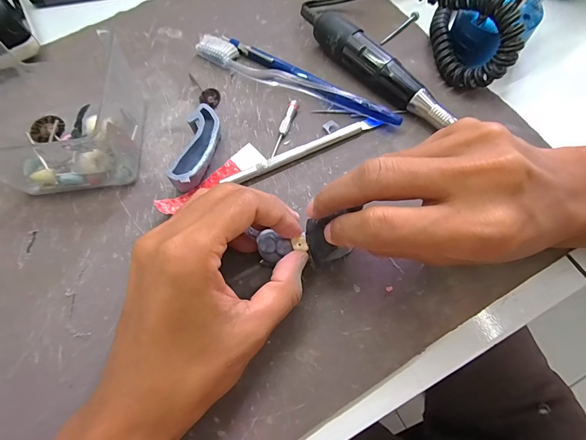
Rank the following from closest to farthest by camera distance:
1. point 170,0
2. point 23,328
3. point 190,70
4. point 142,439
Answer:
point 142,439 < point 23,328 < point 190,70 < point 170,0

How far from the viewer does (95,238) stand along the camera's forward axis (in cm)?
22.9

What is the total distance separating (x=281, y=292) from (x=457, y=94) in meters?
0.217

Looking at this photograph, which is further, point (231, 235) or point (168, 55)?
point (168, 55)

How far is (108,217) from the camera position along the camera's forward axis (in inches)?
9.27

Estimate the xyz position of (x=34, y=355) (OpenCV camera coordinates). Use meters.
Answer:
(-0.158, 0.083, 0.201)

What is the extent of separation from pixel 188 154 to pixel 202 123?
0.087 ft

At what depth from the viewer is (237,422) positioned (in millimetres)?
183

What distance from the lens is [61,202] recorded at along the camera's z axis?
242 mm

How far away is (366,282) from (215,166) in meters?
0.138

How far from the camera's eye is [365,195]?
5.84 inches

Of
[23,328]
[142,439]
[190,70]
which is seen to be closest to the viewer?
[142,439]

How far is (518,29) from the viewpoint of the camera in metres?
0.222

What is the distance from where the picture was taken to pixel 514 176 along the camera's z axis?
129 mm

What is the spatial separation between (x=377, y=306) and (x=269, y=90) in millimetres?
191

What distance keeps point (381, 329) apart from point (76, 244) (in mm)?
211

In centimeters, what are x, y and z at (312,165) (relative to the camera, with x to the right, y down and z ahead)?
(1.5, -4.1, 24.5)

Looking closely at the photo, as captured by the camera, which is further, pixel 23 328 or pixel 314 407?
pixel 23 328

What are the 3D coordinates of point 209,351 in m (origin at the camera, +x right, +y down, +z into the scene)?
(-0.039, 0.061, 0.152)

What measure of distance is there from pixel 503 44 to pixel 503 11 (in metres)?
0.020

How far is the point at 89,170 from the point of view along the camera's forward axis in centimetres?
23.4

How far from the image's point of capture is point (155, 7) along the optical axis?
323 mm
